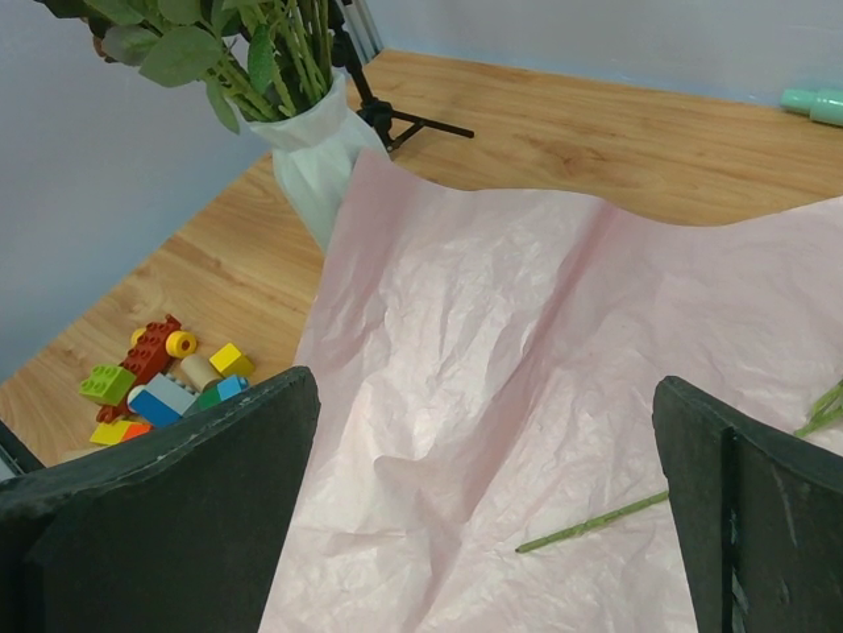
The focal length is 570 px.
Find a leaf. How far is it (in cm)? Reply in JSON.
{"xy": [187, 52], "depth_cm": 27.4}
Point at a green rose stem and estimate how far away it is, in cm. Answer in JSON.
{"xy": [594, 524], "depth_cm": 39.1}
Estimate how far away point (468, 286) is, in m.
0.419
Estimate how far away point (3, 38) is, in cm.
57.2
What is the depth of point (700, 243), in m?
0.522
